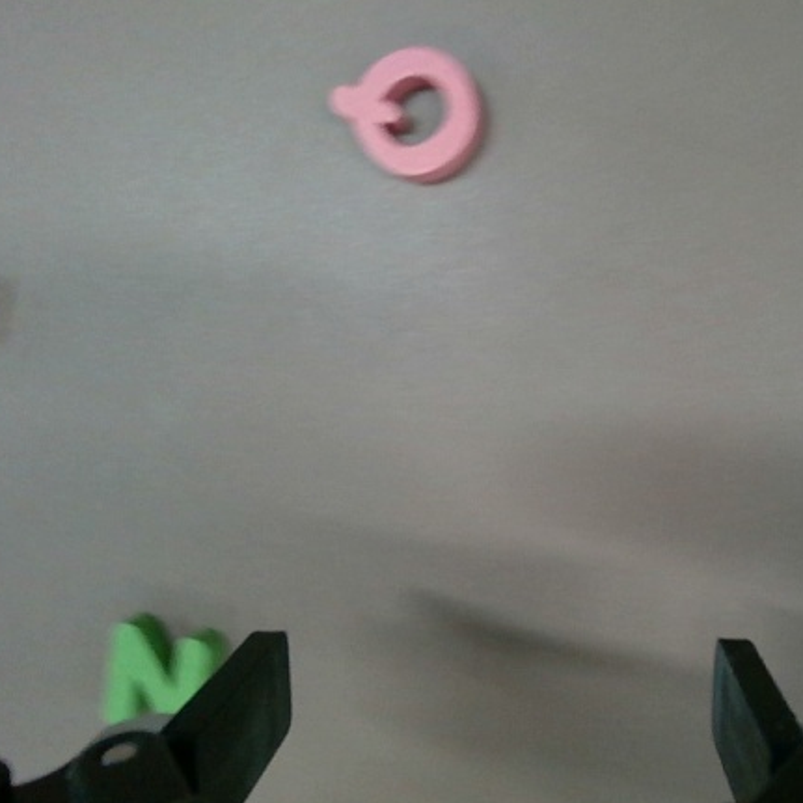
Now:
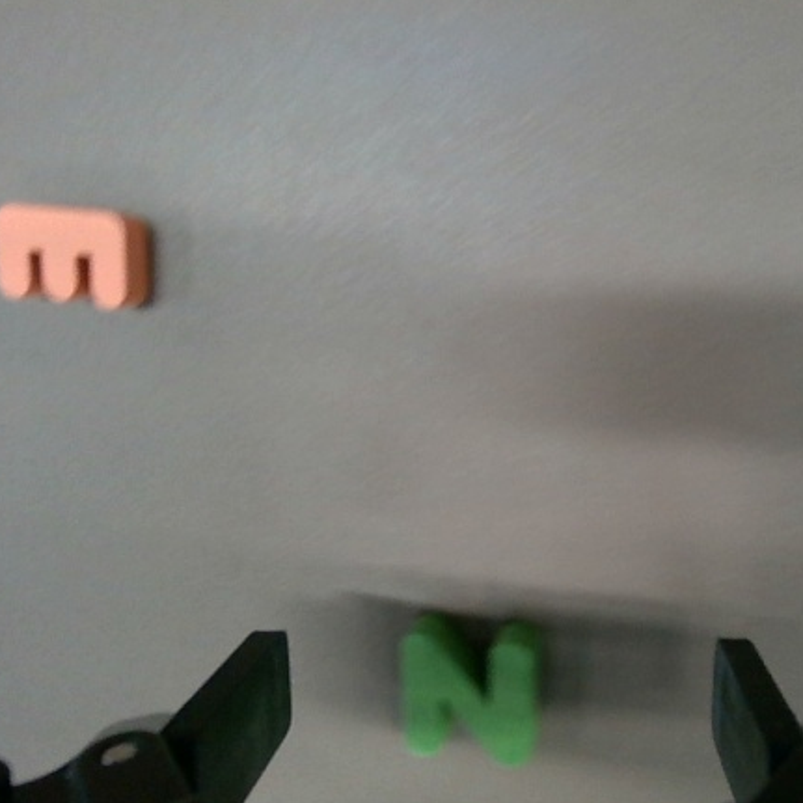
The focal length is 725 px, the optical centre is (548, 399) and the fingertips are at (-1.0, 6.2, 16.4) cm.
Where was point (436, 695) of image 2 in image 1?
[132, 676]
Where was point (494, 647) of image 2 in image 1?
[182, 640]
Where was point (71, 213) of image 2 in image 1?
out of view
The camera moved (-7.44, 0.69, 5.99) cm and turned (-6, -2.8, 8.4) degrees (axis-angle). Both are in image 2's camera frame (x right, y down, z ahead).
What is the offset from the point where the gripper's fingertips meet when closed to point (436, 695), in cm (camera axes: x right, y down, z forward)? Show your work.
Same point in image 1: (132, 676)
Lens distortion: small
Without the rotation = (132, 676) rotated by (6, 2.8, -8.4) degrees = (228, 638)
Shift in x = 228 - 436 = -208 px
Pixels from centre = 228 - 548 = -320 px
Depth = (focal length * move right - pixels from centre * move ahead) / shift = (725 * (-7.44) - (-320) * 5.99) / (-208) = (-5394 - (-1916.8)) / (-208) = -3477.2 / (-208) = 16.7 cm
Right of the camera = (x - centre x) * depth / focal length = (436 - 548) * 16.7 / 725 = -2.6 cm
Down from the camera = (y - centre y) * depth / focal length = (695 - 399) * 16.7 / 725 = 6.8 cm
Offset = (right, down, depth) - fingertips = (-2.6, 6.8, 16.7) - (-1.0, 6.2, 16.4) = (-1.6, 0.6, 0.3) cm
Is that point where the fingertips would close? yes
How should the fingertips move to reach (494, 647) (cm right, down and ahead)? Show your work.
Same point in image 1: (182, 640)
Lens distortion: small
Without the rotation = (182, 640) rotated by (6, 2.8, -8.4) degrees = (267, 599)
Shift in x = 267 - 494 = -227 px
Pixels from centre = 267 - 548 = -281 px
Depth = (focal length * move right - pixels from centre * move ahead) / shift = (725 * (-7.44) - (-281) * 5.99) / (-227) = (-5394 - (-1683.19)) / (-227) = -3710.81 / (-227) = 16.3 cm
Right of the camera = (x - centre x) * depth / focal length = (494 - 548) * 16.3 / 725 = -1.2 cm
Down from the camera = (y - centre y) * depth / focal length = (647 - 399) * 16.3 / 725 = 5.6 cm
Offset = (right, down, depth) - fingertips = (-1.2, 5.6, 16.3) - (-1.0, 6.2, 16.4) = (-0.2, -0.6, -0.1) cm
Is that point where the fingertips would close? yes
